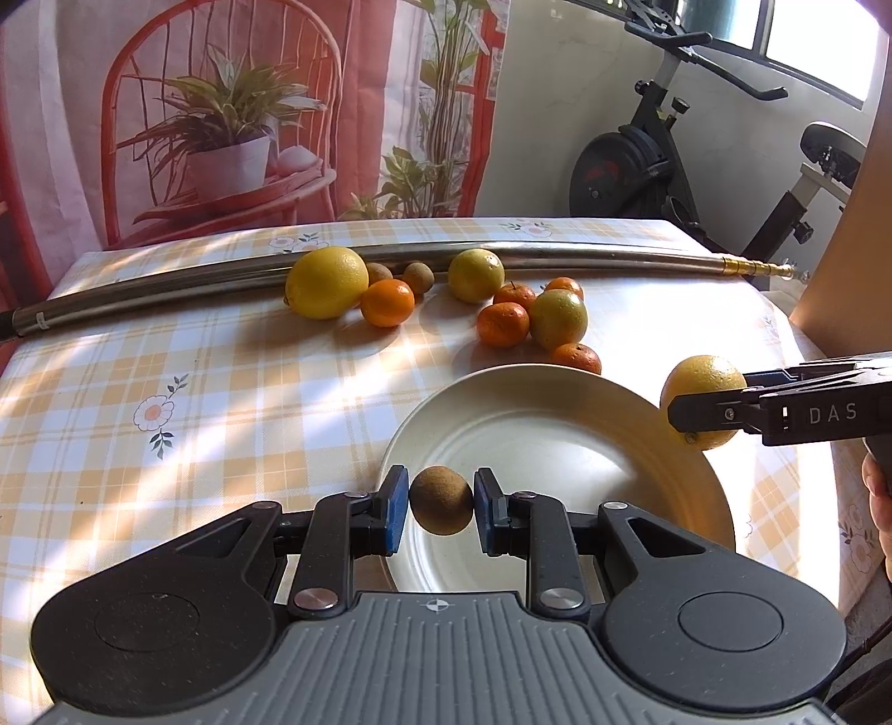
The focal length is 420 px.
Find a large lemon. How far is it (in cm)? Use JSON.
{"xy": [326, 283], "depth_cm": 28.1}
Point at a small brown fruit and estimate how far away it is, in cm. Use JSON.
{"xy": [441, 499], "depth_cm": 13.6}
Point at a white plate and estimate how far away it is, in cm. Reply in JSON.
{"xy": [568, 434], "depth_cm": 24.7}
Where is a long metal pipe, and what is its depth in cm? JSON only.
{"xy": [255, 272], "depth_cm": 31.5}
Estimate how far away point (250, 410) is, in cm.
24.0
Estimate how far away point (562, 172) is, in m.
1.411
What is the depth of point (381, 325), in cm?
29.9
